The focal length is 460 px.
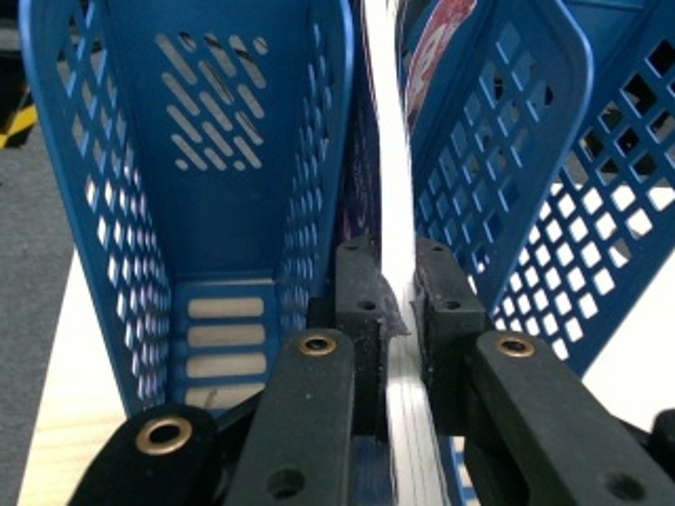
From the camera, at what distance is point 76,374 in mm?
330

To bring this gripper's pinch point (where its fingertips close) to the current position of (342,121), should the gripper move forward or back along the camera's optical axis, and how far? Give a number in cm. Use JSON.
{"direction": "forward", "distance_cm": 2.5}

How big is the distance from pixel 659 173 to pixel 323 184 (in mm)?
165

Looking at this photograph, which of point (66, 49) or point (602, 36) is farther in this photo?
point (602, 36)

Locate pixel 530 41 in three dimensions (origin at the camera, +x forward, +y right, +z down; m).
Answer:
(0.179, 0.077, -0.084)

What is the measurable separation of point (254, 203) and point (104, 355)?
0.533 feet

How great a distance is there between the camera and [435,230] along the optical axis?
0.273 meters

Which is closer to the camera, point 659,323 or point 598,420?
point 598,420

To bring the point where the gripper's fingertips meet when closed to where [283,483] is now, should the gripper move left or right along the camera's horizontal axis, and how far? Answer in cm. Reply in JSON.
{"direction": "left", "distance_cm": 1.9}

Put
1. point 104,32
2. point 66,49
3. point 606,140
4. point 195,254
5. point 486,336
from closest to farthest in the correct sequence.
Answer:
point 486,336
point 66,49
point 104,32
point 606,140
point 195,254

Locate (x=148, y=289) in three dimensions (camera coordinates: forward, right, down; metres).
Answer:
(0.259, -0.105, 0.021)

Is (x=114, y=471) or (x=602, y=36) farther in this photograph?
(x=602, y=36)

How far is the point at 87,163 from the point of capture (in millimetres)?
160

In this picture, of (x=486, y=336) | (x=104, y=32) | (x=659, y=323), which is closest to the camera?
(x=486, y=336)

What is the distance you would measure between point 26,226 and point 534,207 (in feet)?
3.989

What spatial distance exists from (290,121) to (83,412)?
0.244 m

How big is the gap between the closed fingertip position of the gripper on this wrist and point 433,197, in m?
0.171

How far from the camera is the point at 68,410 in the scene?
0.317m

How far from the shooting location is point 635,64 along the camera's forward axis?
223 millimetres

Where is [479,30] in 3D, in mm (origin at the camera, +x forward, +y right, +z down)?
(214, 67, -105)

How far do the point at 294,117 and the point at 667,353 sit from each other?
413mm

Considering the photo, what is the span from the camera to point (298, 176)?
0.246 m

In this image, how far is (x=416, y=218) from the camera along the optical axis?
29.8 cm

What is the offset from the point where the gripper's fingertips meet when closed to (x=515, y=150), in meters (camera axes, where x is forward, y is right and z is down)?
(0.080, 0.063, -0.051)

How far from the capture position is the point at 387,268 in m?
0.096

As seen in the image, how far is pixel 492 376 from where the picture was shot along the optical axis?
0.067 m

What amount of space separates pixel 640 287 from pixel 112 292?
0.247 metres
